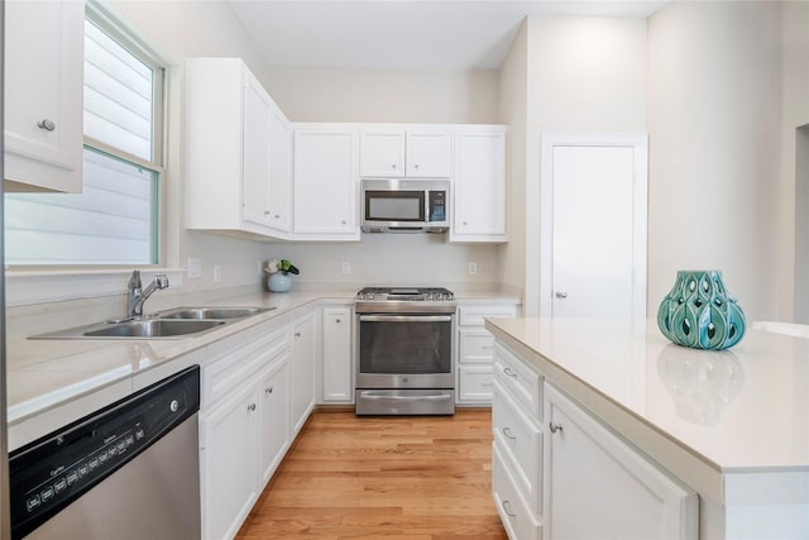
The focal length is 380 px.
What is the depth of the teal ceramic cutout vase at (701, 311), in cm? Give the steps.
Edges: (656, 316), (745, 316)
Real span: about 23.9 cm
Apparent span = 745 - 656 = 89 px
Distance = focal length * real span / apparent span = 380 * 23.9 / 89 = 102.0 cm
